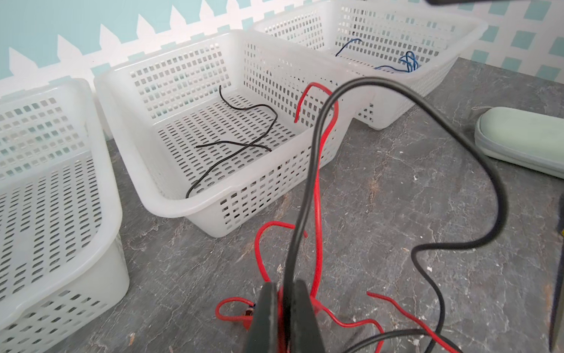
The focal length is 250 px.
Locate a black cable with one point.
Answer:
[248, 145]

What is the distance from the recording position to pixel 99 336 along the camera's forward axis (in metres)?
0.238

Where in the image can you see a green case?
(558, 147)

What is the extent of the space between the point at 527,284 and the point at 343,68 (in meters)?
0.270

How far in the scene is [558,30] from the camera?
43.4cm

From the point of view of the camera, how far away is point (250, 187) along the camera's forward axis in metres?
0.238

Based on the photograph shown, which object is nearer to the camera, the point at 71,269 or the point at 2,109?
the point at 71,269

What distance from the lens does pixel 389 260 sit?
259mm

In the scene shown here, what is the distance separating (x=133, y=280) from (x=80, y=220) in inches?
4.71

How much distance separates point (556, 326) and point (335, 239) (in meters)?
0.180

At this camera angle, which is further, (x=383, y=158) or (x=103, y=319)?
(x=383, y=158)

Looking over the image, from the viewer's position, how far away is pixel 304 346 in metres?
0.064

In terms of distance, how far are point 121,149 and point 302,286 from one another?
0.228m

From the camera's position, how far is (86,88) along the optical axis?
34.5cm

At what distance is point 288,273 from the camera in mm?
90

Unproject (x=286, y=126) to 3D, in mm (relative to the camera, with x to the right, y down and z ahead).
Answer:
(7, -79, 411)

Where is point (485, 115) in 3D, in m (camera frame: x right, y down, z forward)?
(0.276, -0.078, 0.336)

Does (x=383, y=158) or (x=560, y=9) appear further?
(x=560, y=9)

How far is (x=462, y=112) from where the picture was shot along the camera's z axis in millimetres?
405

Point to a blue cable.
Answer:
(408, 63)
